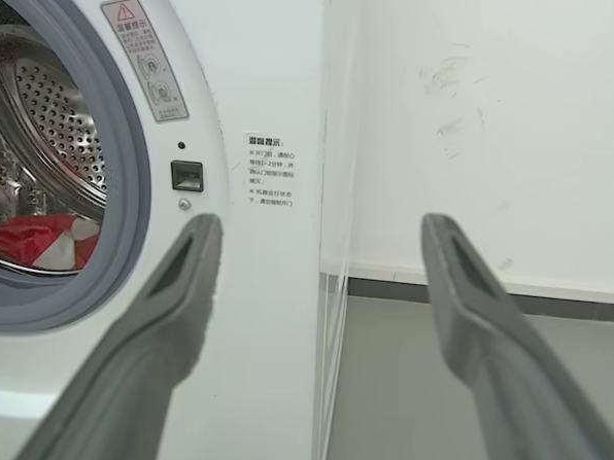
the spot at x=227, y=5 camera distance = 29 centimeters
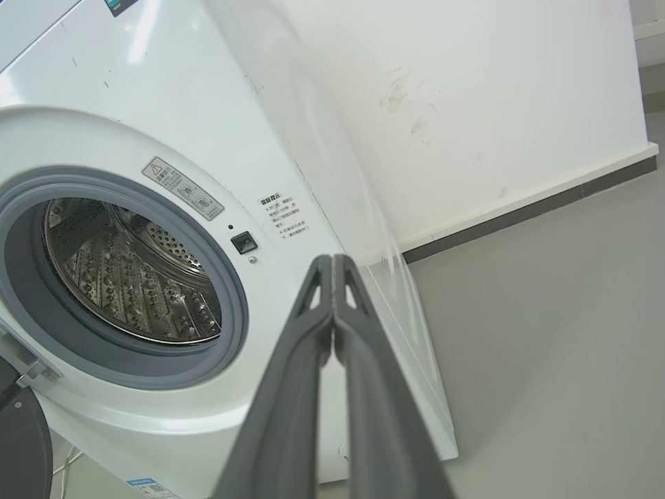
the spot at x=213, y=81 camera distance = 27 centimeters
